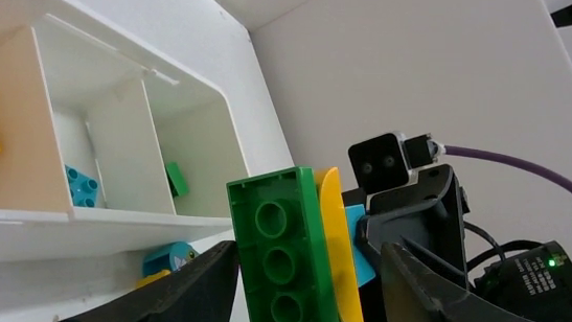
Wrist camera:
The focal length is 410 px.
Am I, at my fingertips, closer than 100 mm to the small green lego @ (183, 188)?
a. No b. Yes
a
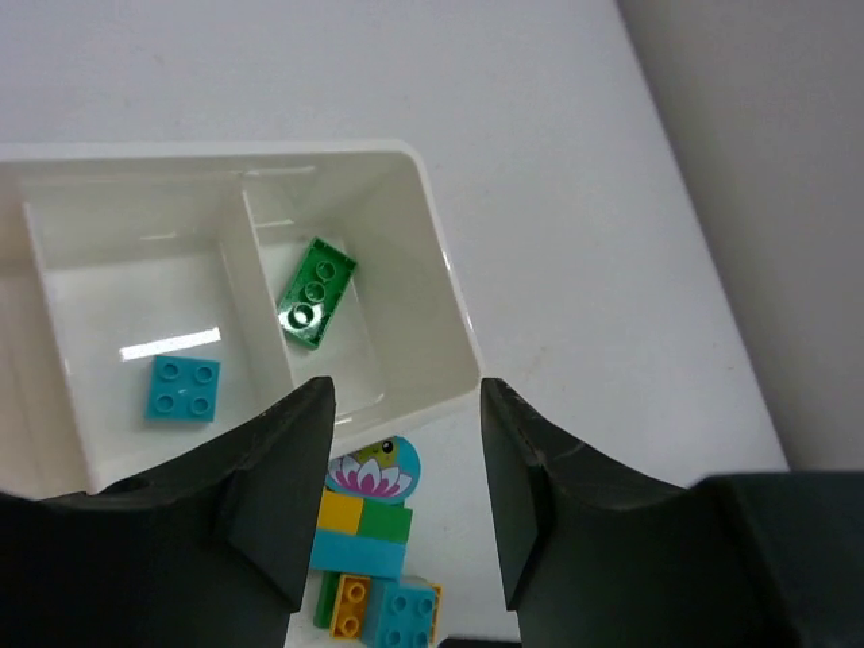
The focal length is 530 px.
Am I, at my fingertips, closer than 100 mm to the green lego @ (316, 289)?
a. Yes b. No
b
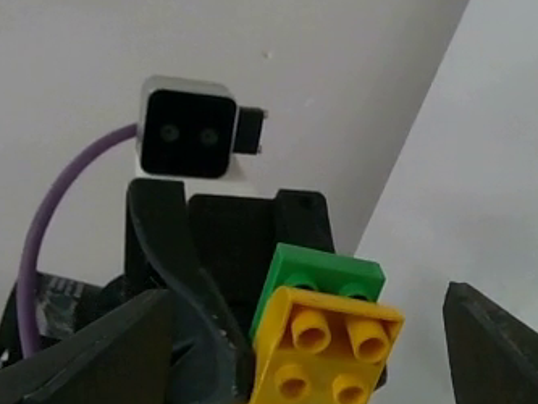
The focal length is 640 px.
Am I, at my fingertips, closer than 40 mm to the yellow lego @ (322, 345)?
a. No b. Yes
b
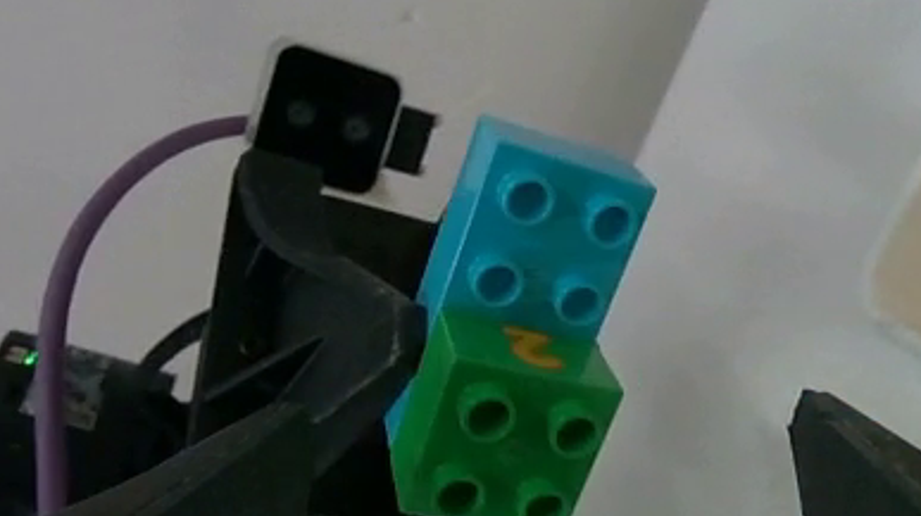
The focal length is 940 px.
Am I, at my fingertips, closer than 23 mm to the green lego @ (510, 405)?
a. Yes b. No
a
